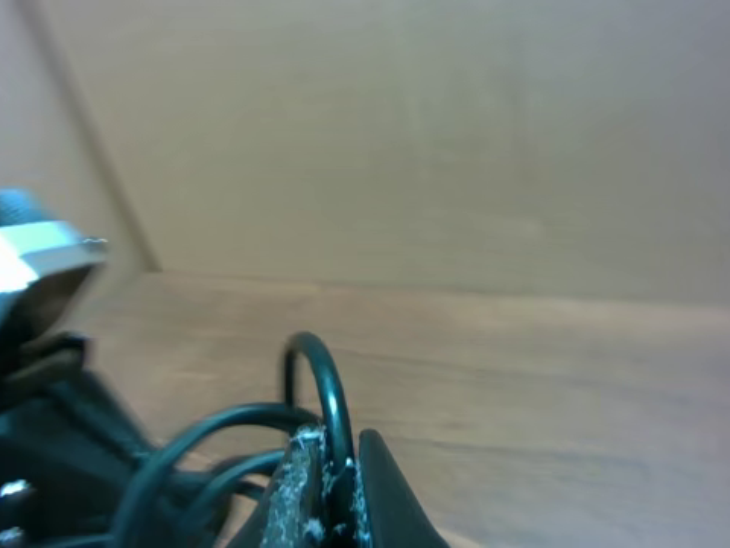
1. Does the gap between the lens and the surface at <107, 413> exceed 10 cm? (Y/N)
Y.
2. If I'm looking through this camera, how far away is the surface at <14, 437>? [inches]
The depth is 6.5 in.
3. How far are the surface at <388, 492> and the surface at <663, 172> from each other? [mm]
They're about 617 mm apart.
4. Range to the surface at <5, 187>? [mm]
Depth: 877 mm.
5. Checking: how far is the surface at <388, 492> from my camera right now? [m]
The camera is 0.067 m from the surface at <388, 492>.
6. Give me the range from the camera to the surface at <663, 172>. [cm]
Estimated at 56.4 cm.
